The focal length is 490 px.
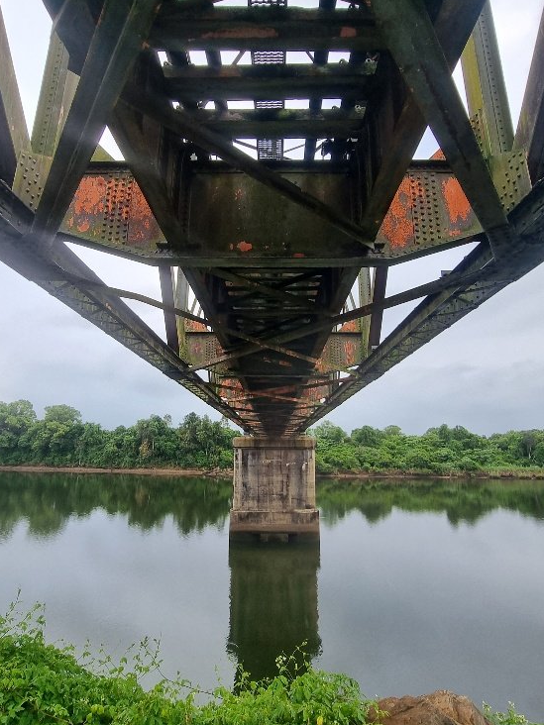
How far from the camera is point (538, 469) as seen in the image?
5901 cm

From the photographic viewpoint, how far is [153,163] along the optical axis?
117 inches

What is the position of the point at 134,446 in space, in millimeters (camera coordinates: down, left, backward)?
(9233, 15411, -55857)

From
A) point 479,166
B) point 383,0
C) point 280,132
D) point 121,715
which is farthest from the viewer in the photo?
point 121,715

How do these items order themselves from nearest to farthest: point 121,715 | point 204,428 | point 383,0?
point 383,0 → point 121,715 → point 204,428

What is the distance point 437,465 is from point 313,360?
169ft

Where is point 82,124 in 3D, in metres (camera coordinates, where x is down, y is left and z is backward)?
(-1.08, 0.85, -2.17)

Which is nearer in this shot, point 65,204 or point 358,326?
point 65,204

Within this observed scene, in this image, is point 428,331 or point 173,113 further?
point 428,331

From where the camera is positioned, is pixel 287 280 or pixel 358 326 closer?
pixel 287 280

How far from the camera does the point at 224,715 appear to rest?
17.5 feet

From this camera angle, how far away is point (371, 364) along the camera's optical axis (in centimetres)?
713

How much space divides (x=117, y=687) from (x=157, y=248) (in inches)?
192

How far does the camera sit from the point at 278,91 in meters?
3.07

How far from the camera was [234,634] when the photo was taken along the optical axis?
41.2 ft

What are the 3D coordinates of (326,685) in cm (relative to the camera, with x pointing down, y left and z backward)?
(358, -61, -570)

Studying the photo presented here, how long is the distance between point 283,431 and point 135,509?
17401 millimetres

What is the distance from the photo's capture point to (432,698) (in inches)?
202

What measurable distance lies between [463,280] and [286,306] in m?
2.34

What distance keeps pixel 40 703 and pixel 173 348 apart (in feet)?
13.5

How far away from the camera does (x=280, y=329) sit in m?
7.16

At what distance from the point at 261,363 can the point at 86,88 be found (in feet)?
24.2

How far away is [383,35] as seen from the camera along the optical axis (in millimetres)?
1735
